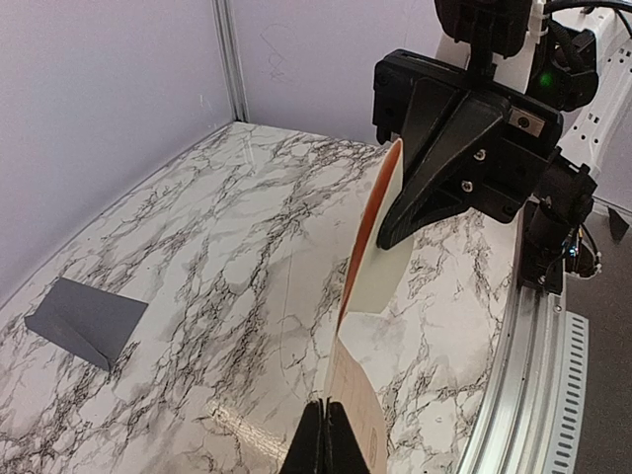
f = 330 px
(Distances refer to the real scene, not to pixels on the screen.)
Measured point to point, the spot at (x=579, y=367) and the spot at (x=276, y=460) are 13.9 in apart.
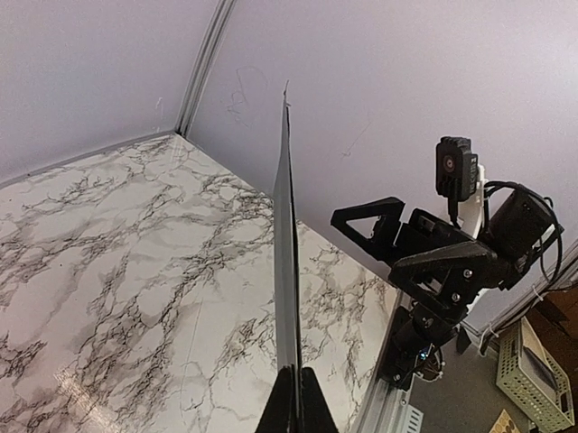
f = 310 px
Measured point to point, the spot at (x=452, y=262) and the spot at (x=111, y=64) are 26.5 in apart.
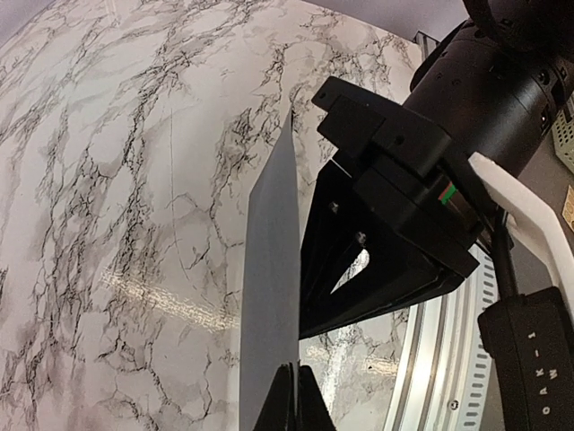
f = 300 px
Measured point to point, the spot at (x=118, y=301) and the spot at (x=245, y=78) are 10.9 in apart.
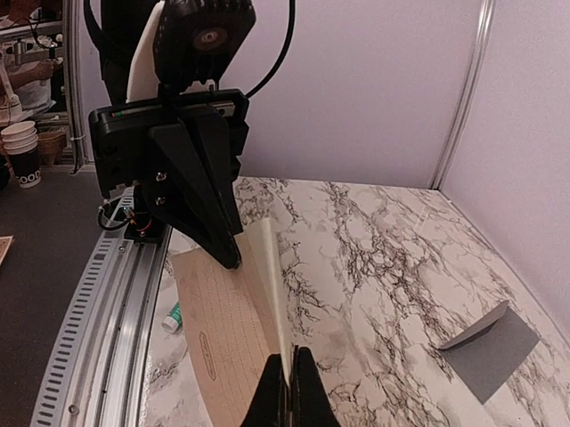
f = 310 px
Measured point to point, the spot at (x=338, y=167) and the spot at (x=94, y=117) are 28.6 in apart.
